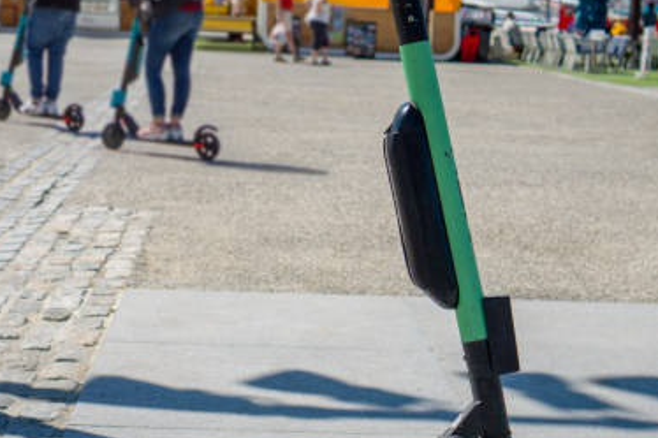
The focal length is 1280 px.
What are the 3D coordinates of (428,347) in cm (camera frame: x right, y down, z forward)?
(36, 46, 463)

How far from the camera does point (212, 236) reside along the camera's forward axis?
21.8ft

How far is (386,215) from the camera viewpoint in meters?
7.58

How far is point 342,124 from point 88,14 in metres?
25.3

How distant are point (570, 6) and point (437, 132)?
53.4m

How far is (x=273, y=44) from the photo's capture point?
92.3ft

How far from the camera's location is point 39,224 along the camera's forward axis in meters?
6.91

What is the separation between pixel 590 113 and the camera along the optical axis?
1624 cm

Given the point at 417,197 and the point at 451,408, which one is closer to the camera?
the point at 417,197

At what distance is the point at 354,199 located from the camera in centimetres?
816

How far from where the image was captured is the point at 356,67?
85.6ft

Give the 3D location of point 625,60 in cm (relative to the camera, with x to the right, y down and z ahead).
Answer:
(674, -360, 2934)

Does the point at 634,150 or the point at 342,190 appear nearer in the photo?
the point at 342,190

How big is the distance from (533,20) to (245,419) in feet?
168

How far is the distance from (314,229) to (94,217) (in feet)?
4.10

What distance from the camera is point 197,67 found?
904 inches

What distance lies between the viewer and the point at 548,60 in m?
30.7

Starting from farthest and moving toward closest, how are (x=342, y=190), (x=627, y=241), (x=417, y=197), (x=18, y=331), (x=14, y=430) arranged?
(x=342, y=190) > (x=627, y=241) > (x=18, y=331) > (x=14, y=430) > (x=417, y=197)

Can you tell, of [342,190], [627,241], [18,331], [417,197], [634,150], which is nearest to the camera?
[417,197]

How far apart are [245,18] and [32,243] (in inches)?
1086

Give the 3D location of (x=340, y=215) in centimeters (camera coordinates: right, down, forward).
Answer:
(7, -2, 752)

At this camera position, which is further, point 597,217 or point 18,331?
point 597,217

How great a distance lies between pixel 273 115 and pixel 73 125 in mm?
3136
